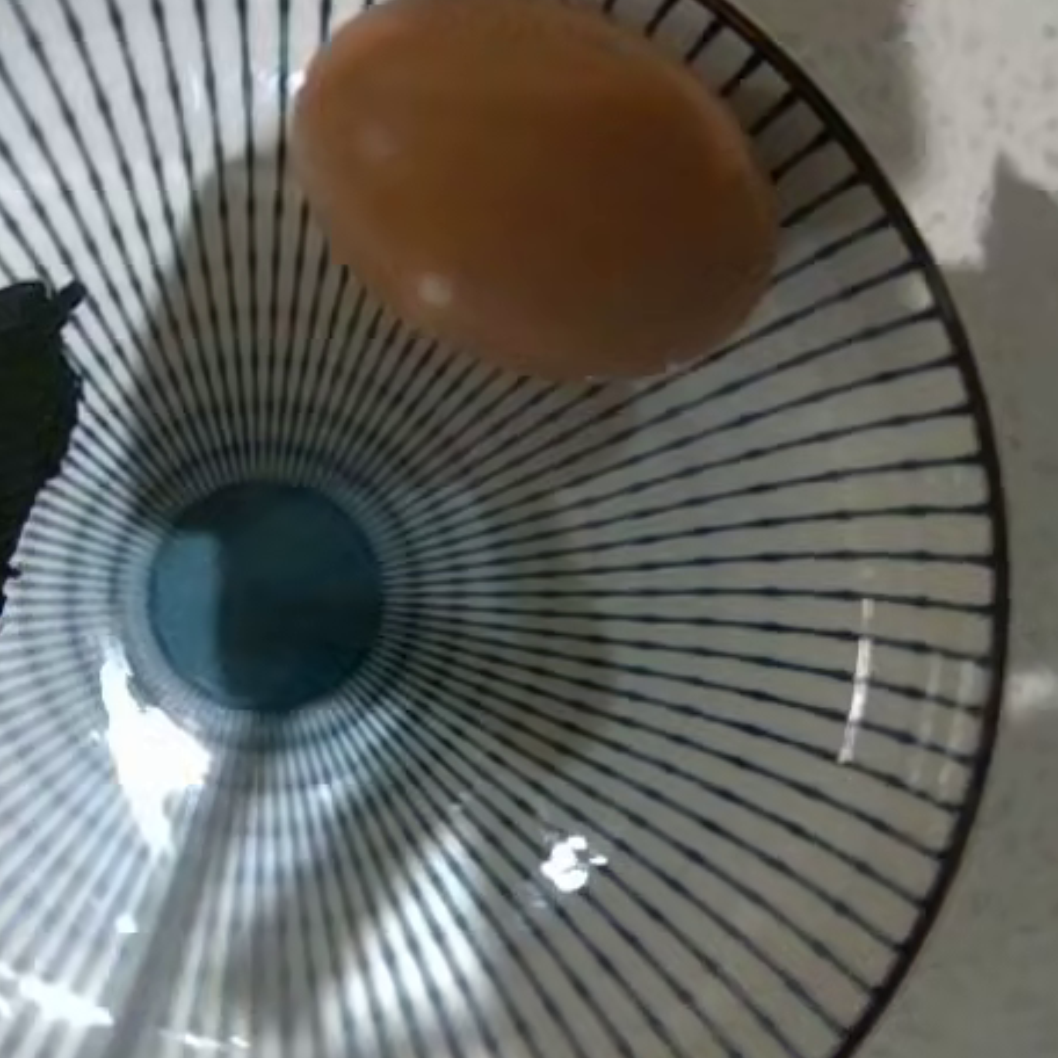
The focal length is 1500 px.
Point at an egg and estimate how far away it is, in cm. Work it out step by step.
Location: (537, 191)
Edges: (307, 72), (760, 298)
Apparent size = √((760 - 307)² + (298 - 72)²) = 506 px
True size ≈ 5.9 cm
Distance = focal length · true size / apparent size = 1500 · 5.9 / 506 = 17.5 cm
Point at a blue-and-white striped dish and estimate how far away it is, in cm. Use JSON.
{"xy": [465, 857], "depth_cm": 19.8}
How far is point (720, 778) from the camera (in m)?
0.199
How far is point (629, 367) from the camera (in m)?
0.179
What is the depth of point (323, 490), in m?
0.199
